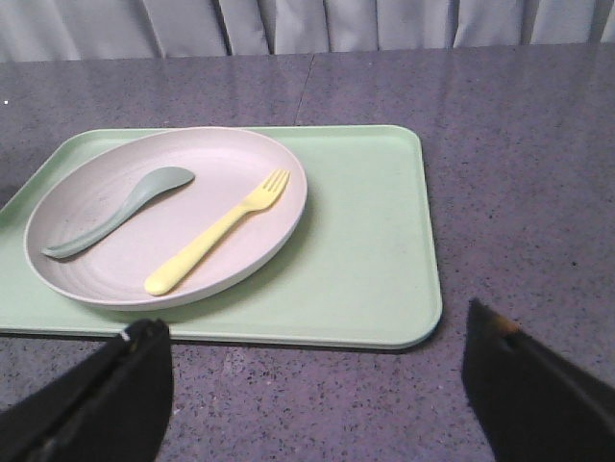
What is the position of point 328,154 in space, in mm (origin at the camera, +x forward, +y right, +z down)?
(473, 24, -65)

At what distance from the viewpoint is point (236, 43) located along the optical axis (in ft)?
2.31

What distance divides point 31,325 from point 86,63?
1.691ft

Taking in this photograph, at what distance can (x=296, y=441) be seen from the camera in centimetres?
26.3

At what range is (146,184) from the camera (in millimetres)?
431

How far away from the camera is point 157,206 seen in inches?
16.75

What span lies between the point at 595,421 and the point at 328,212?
1.110 feet

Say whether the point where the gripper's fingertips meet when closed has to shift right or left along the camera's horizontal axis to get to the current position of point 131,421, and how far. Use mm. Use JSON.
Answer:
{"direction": "left", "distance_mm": 37}

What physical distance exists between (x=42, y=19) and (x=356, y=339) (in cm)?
70.9

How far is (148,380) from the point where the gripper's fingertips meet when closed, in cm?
3.9

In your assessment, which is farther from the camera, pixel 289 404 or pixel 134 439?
pixel 289 404

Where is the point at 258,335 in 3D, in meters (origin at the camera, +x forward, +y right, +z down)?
(0.305, -0.029, 0.074)

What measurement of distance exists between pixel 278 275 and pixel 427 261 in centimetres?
11.1

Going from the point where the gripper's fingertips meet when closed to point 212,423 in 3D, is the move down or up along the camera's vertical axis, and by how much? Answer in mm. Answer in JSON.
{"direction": "down", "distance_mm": 85}

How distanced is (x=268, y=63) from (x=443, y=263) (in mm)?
437

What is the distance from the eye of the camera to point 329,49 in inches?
27.19

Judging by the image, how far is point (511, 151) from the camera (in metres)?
0.46

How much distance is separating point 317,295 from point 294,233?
70mm

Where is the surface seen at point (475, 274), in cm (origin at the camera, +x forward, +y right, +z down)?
(34.2, 12.3, 3.9)

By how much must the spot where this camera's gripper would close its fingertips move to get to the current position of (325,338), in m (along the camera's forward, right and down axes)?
(0.185, 0.010, 0.043)

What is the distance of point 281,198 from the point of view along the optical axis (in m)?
0.41

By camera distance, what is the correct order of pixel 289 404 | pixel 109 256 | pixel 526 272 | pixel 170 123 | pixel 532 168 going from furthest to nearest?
pixel 170 123
pixel 532 168
pixel 109 256
pixel 526 272
pixel 289 404

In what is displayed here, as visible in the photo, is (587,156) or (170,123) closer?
(587,156)

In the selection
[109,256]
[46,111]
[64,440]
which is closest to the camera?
[64,440]

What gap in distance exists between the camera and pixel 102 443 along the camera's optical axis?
0.274ft

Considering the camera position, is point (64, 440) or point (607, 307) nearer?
point (64, 440)

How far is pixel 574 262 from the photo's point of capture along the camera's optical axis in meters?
0.34
